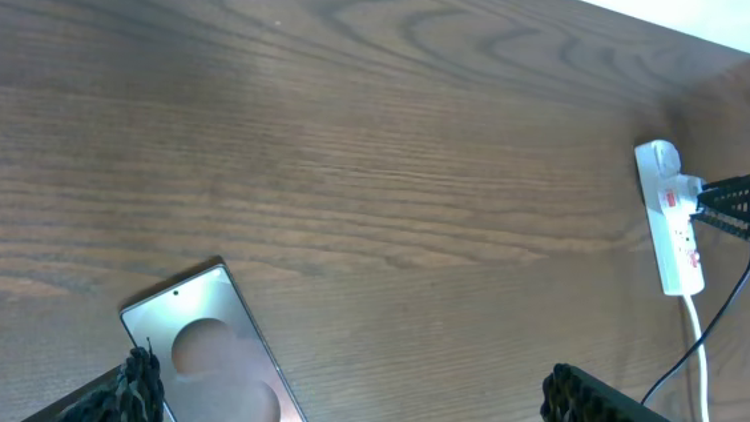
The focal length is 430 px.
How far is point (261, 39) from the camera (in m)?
0.375
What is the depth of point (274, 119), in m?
0.368
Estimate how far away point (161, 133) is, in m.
0.326
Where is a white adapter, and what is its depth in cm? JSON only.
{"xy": [672, 189], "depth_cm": 53.9}
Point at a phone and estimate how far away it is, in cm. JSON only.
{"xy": [232, 408], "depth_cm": 30.8}
